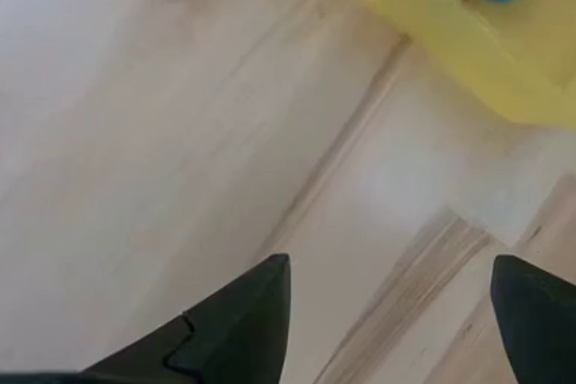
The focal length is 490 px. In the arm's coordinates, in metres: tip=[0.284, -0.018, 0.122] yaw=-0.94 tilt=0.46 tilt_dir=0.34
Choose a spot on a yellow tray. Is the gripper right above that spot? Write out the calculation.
Yellow tray: at (563, 54)
Where the gripper would land: (337, 255)
Offset right in the picture ≈ 0.111 m
Offset up in the picture ≈ 0.097 m
Picture right, in the arm's axes = (cos(yaw), sin(yaw)) = (cos(-0.94), sin(-0.94)) = (0.590, -0.808)
Picture up, in the arm's axes = (-sin(yaw), cos(yaw)) = (0.808, 0.590)
Move = offset right · picture right + offset up · picture up = 0.111 · (0.590, -0.808) + 0.097 · (0.808, 0.590) = (0.144, -0.032) m
Target = tip + move = (0.284, -0.018) + (0.144, -0.032) = (0.428, -0.050) m
Distance to move = √(0.144² + (-0.032)²) = 0.148 m
Lined up (within 0.02 m)? 0.148 ≥ 0.02, so no
